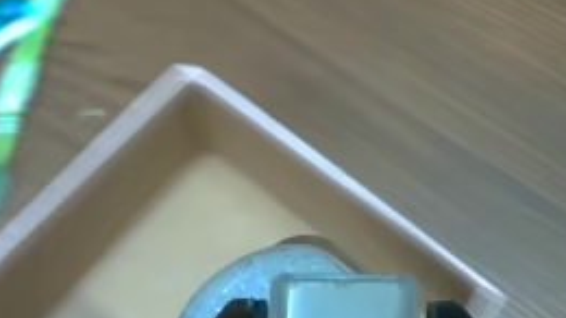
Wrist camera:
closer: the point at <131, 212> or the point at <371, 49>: the point at <131, 212>
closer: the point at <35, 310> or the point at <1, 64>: the point at <35, 310>
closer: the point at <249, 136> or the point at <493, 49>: the point at <249, 136>
